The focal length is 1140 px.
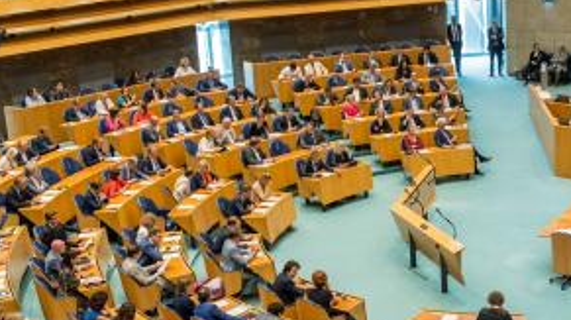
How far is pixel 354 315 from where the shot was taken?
12.5m

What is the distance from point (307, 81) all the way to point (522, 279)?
37.5 ft

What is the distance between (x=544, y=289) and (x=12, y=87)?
14.5m

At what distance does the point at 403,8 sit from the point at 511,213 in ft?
45.1

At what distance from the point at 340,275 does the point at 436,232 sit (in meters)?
1.49

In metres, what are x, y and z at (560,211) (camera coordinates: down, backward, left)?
(0.78, -17.36, -4.19)

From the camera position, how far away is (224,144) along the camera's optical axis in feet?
65.4

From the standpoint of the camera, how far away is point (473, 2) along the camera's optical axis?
1313 inches

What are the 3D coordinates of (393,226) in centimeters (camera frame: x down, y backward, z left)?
(100, -1710, -162)

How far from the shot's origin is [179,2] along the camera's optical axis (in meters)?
26.6

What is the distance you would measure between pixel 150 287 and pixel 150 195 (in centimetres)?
411

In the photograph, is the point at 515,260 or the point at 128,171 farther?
the point at 128,171

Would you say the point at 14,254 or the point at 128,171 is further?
the point at 128,171

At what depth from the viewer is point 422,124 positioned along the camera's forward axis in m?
21.2

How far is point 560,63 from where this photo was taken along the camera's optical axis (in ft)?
91.3

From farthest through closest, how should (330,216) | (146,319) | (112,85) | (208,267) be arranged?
(112,85) → (330,216) → (208,267) → (146,319)

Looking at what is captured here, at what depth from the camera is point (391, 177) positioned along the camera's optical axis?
2026 cm

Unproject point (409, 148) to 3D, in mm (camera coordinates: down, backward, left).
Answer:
(-200, -19553, -2117)

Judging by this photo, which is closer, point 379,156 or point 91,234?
point 91,234

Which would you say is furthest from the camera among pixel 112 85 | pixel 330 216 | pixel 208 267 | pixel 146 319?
pixel 112 85

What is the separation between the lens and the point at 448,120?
2072 cm

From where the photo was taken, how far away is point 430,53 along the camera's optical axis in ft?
87.9

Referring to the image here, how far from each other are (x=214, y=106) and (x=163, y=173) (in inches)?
194
